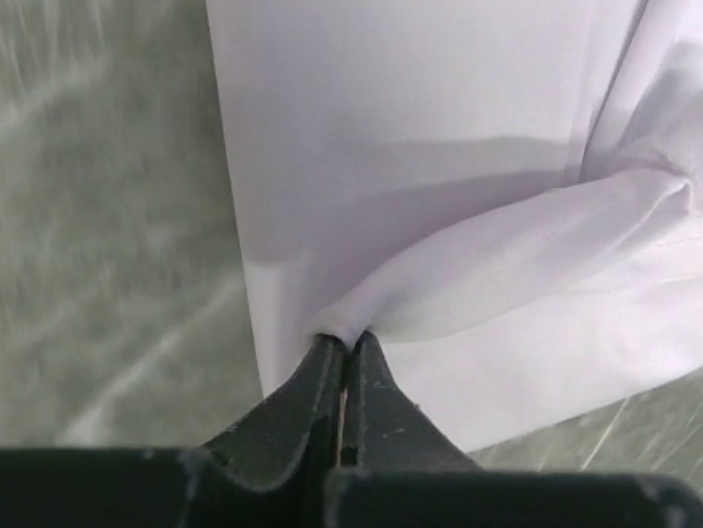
Of the surface at (69,395) and the surface at (370,383), which sits deeper in the scene? Tell me briefly.
The surface at (69,395) lies farther out.
which one is more distant the surface at (476,190) or the surface at (49,16)
Tell me briefly.
The surface at (476,190) is further.
Range to the surface at (504,202) (mm)? Tell me briefly.
199 mm, roughly.
How far back from the lens is the surface at (57,388) (mm)? Tell me briefly.
I'd say 177 mm.
How far does the camera sit from the surface at (411,216) (mm)? Tell me briefly.
I'd say 189 mm.
I'm wondering how far the surface at (504,202) is from the surface at (476,190). Use mm. Tell me briefly.
Around 12 mm, point to point.
